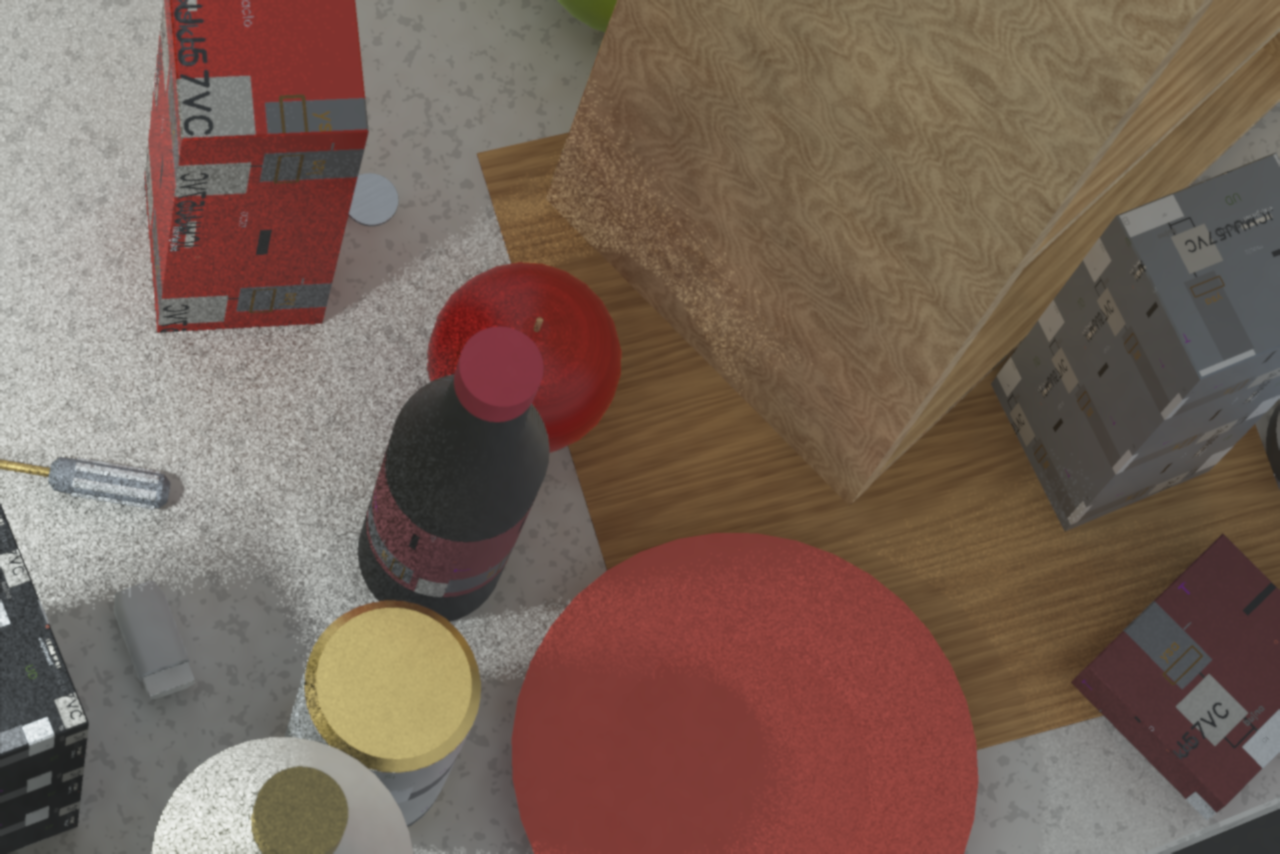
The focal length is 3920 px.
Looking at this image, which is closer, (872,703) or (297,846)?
(297,846)

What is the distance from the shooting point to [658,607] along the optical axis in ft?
5.228

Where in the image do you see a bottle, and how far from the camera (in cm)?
(458,479), 144.1 cm

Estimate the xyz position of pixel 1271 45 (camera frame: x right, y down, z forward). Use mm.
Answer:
(276, -167, 1715)

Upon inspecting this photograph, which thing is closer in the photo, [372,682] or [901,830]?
[372,682]

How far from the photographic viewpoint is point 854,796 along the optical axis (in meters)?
1.590

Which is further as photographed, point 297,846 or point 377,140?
point 377,140

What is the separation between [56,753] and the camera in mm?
1408

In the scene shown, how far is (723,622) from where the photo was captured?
63.06 inches

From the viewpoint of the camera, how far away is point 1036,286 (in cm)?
166.7

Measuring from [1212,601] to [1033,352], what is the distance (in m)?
0.128

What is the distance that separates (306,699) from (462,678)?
5.8 cm

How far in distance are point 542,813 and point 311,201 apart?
26.2 cm

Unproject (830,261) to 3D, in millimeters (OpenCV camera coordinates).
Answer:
(72, -63, 1484)

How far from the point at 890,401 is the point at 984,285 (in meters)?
0.139

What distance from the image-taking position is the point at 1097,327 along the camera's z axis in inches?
60.38

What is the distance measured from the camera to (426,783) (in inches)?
58.42

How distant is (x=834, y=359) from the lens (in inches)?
60.77
